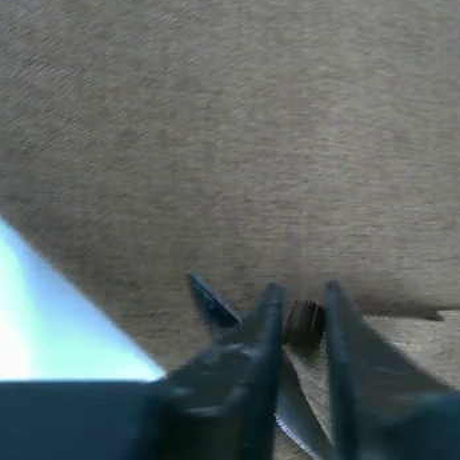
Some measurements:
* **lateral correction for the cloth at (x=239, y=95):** left: 0.021 m
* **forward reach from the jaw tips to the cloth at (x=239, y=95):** 0.068 m
